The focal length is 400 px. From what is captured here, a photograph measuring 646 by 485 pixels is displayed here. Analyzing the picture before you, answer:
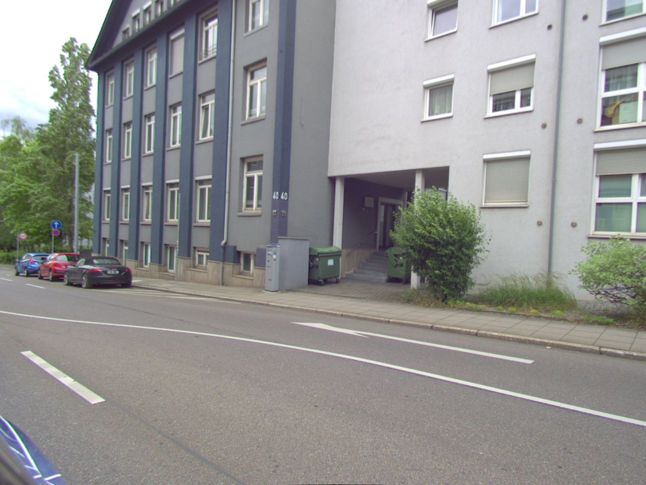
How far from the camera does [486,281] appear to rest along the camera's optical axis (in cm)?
1229

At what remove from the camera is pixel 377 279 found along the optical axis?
16.7 meters

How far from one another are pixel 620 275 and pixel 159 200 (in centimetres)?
2031

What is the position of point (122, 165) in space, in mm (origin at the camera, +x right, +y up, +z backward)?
(-12418, 4680, -25581)

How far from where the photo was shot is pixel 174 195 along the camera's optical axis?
22.2 m

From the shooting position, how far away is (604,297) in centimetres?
1016

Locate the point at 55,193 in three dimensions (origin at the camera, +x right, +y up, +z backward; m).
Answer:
(-24.32, 4.30, -37.62)

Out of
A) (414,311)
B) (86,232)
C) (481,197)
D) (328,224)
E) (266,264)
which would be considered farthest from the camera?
(86,232)

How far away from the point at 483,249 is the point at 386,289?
3.69 m

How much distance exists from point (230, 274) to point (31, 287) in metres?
9.10

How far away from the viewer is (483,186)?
12531 millimetres

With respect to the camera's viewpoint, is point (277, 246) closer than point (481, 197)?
No

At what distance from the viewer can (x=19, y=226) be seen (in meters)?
40.5

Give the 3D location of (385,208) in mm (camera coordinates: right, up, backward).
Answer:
(3234, 1707, -20690)

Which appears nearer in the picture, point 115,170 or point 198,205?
point 198,205

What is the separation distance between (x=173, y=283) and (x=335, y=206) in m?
8.94

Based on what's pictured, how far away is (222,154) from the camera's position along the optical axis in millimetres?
17718

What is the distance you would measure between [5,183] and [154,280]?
104 feet

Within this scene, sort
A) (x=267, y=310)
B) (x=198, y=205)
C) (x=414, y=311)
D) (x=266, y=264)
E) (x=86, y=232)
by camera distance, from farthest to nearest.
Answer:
(x=86, y=232) → (x=198, y=205) → (x=266, y=264) → (x=267, y=310) → (x=414, y=311)

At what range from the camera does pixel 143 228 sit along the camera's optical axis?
23.4m

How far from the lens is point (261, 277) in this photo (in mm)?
15615

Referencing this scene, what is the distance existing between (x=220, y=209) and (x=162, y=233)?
5.76 meters

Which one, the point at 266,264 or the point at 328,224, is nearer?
the point at 266,264
